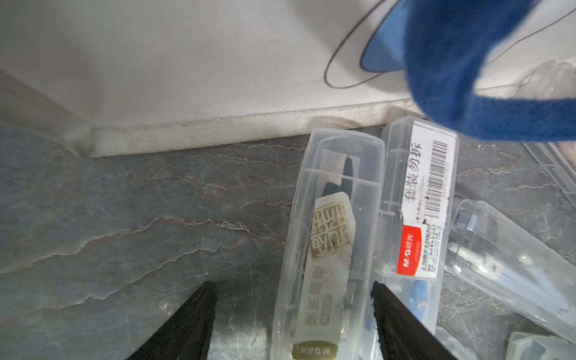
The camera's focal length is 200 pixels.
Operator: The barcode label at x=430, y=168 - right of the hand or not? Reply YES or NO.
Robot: YES
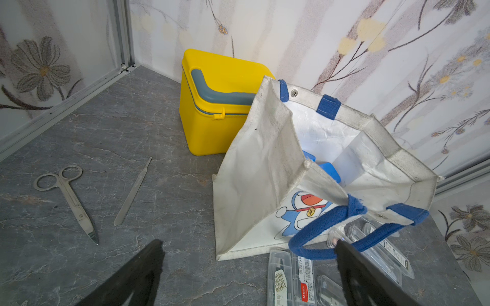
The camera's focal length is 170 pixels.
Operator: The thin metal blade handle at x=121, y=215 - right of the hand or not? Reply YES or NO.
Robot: NO
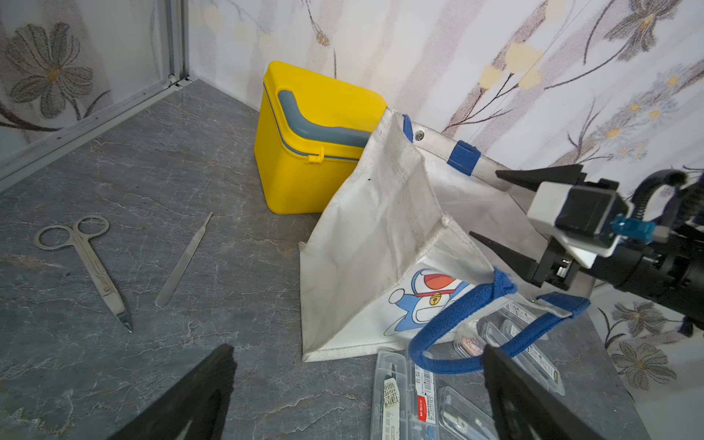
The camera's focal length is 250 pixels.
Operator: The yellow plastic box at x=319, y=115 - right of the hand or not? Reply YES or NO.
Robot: NO
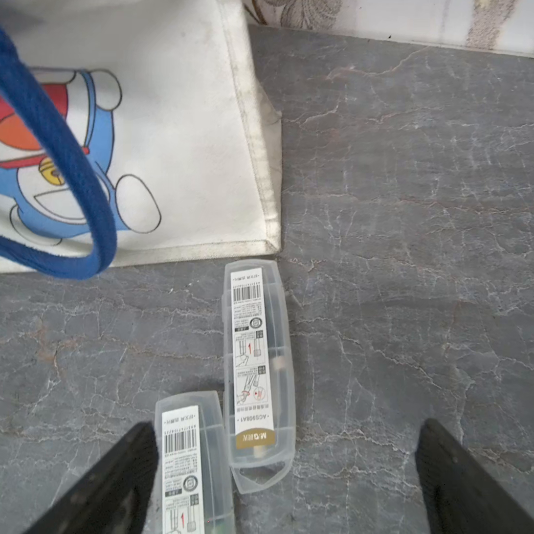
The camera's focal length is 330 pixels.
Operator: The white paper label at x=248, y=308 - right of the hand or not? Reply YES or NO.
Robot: NO
